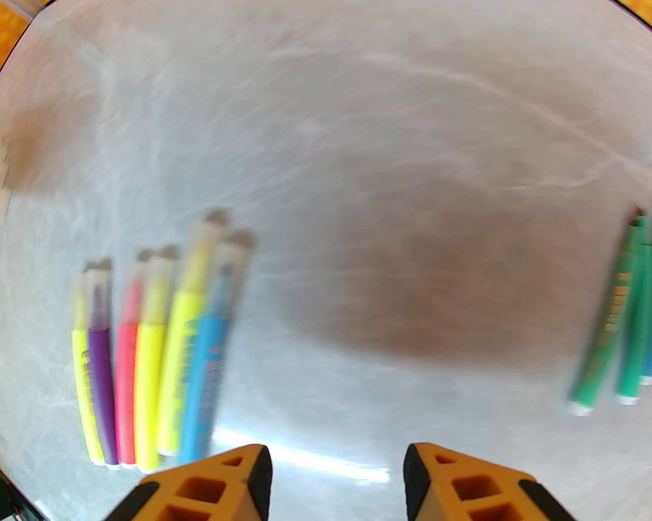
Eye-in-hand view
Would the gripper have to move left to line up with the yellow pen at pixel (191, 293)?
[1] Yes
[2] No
[1] Yes
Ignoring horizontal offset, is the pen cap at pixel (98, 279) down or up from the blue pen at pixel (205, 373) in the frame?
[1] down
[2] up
[2] up
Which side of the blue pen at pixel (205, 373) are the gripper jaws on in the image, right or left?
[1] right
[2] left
[1] right
